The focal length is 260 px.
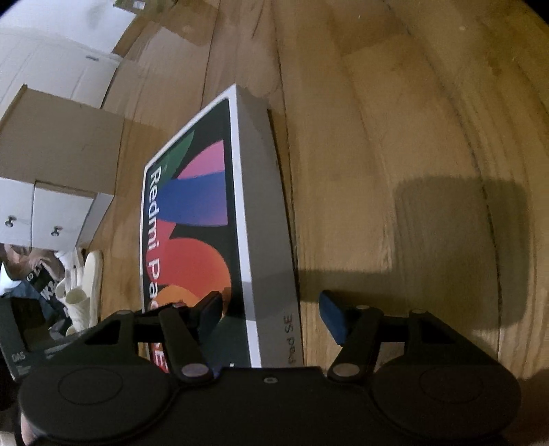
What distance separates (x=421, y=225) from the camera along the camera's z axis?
134 millimetres

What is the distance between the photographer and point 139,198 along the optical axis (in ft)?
1.294

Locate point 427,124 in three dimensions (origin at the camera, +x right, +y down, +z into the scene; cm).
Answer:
(10.3, -7.5, 13.3)

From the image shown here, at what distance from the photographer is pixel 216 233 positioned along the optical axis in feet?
0.579

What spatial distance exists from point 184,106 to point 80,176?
321mm

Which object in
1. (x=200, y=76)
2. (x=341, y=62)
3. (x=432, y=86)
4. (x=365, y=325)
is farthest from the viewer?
(x=200, y=76)

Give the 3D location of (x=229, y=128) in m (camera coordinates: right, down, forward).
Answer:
(-0.034, -0.085, 0.185)

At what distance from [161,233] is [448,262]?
0.229 meters

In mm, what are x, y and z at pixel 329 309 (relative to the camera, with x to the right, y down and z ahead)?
(27, 33, 114)

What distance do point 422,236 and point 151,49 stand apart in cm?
98.9

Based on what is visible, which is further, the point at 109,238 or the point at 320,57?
the point at 109,238

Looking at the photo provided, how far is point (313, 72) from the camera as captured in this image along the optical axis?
19.7cm

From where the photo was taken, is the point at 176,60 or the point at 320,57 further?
the point at 176,60

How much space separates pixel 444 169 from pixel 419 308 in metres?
0.085

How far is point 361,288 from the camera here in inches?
6.05

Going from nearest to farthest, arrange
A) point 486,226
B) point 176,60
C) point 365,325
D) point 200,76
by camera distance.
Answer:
point 365,325 → point 486,226 → point 200,76 → point 176,60

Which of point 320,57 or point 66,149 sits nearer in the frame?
point 320,57

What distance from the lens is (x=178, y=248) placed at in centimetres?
20.1

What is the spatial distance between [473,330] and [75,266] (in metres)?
0.981

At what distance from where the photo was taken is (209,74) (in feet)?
1.031

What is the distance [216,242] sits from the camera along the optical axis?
0.175 m

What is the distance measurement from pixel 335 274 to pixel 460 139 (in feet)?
0.409

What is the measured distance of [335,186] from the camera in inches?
6.85
